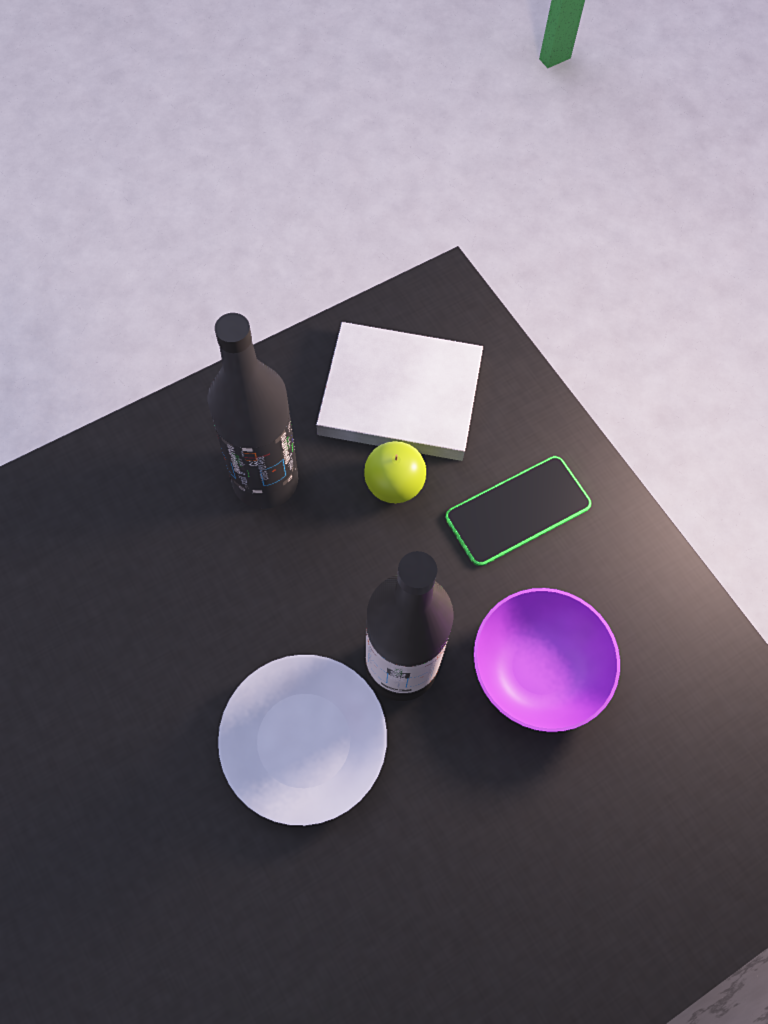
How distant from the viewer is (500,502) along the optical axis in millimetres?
1054

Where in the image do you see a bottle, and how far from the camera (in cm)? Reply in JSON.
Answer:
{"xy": [252, 419], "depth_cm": 87.4}

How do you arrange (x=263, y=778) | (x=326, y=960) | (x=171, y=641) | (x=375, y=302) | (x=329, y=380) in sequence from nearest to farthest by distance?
(x=326, y=960), (x=263, y=778), (x=171, y=641), (x=329, y=380), (x=375, y=302)

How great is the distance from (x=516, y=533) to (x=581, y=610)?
11.6cm

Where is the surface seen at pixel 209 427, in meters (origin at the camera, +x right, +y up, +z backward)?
(-0.205, 0.099, -1.092)

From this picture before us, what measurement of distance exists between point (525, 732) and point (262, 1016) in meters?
0.365

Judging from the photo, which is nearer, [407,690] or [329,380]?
[407,690]

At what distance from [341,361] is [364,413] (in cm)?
7.5

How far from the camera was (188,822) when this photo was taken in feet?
3.014

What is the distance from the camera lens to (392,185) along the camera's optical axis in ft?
7.433

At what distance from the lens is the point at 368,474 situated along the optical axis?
1023mm

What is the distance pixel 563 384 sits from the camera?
1.127 metres

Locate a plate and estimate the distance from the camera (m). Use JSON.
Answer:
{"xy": [302, 740], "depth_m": 0.949}

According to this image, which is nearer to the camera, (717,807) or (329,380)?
(717,807)

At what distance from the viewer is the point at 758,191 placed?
2.286 metres

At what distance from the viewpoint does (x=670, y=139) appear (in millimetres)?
2346

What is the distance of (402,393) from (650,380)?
1142mm

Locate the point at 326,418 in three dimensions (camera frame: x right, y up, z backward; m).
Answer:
(-0.066, 0.108, -1.071)

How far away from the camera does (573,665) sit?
3.235 feet
